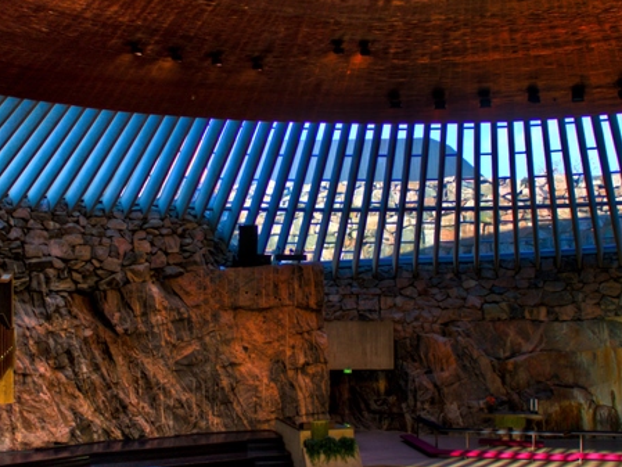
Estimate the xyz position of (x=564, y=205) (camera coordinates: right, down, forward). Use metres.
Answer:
(5.56, -0.60, 20.56)

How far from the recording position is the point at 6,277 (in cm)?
1364

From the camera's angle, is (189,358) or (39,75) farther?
(189,358)

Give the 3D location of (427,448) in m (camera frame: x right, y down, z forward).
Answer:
(2.29, 4.24, 18.12)

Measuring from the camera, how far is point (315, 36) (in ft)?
32.2

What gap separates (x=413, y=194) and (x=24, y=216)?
863 centimetres

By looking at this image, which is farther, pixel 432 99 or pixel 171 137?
pixel 171 137

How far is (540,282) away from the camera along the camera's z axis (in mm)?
22468

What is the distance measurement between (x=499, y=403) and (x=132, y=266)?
30.3 feet

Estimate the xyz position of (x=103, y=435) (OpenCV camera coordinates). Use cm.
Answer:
(-415, 404, 1795)

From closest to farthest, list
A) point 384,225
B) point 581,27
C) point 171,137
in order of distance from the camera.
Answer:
point 581,27 < point 171,137 < point 384,225

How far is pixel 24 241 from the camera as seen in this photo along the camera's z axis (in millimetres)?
18083

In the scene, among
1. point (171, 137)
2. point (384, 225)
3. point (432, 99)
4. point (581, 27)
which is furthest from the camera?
point (384, 225)

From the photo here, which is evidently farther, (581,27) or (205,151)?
(205,151)

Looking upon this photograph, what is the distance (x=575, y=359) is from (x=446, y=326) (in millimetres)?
3064

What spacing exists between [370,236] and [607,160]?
5.79 meters

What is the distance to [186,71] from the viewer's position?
10.8 metres

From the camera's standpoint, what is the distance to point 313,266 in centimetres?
1991

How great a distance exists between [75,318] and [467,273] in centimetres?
977

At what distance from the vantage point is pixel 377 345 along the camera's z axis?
21.8m

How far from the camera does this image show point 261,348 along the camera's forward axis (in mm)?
19657

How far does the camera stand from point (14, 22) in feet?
29.2

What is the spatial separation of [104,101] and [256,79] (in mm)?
2159
